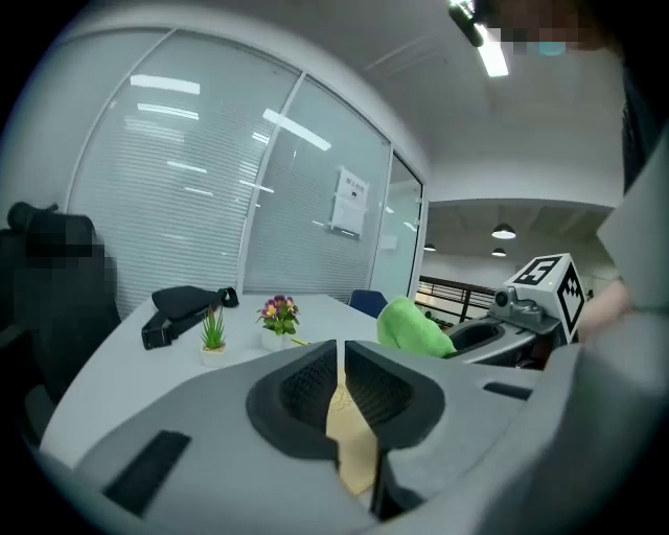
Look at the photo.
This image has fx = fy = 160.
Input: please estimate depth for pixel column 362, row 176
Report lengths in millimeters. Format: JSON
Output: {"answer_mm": 1237}
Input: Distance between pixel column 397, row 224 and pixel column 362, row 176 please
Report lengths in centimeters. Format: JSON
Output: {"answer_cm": 77.6}
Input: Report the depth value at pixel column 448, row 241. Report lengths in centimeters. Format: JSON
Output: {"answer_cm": 281.1}
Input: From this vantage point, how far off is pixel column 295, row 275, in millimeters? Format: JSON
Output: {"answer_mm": 998}
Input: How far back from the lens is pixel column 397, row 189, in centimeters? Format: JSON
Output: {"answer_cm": 170.2}
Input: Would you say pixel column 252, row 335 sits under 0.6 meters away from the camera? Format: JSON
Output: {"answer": true}
